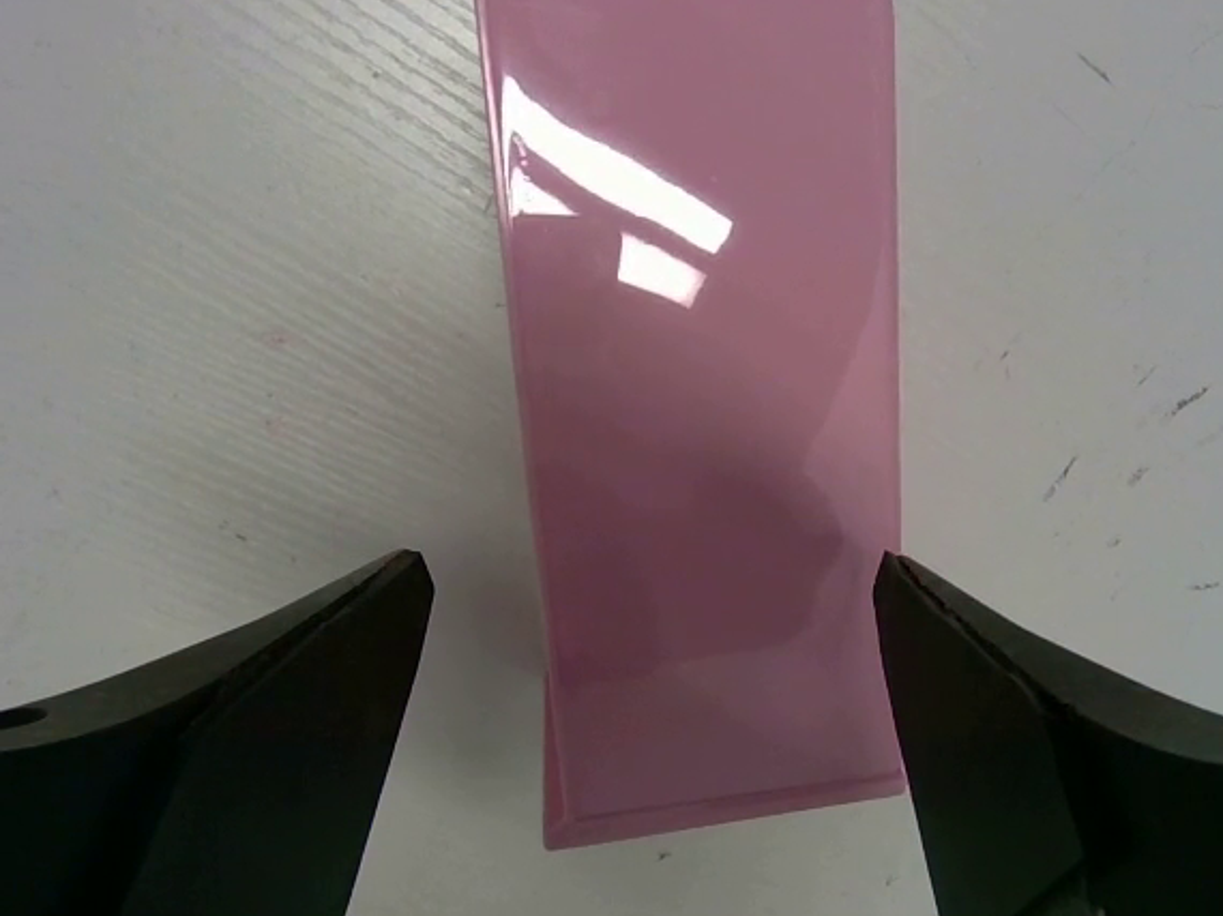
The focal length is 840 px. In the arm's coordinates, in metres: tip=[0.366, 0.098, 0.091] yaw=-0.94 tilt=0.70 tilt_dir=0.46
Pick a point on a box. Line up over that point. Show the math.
Box: at (698, 382)
Going straight down, the gripper lands at: (647, 561)
Error right in the image ≈ 0.009 m
Error up in the image ≈ 0.033 m
Image right, in the arm's axes = (cos(yaw), sin(yaw)) = (cos(-0.94), sin(-0.94)) = (0.590, -0.808)
Image up, in the arm's axes = (-sin(yaw), cos(yaw)) = (0.808, 0.590)
Move = error right × image right + error up × image up = 0.009 × (0.590, -0.808) + 0.033 × (0.808, 0.590) = (0.032, 0.012) m
Goal = tip + move = (0.366, 0.098) + (0.032, 0.012) = (0.398, 0.110) m
Distance to move = √(0.032² + 0.012²) = 0.034 m
Lined up before the move (within 0.02 m)? 0.034 ≥ 0.02, so no
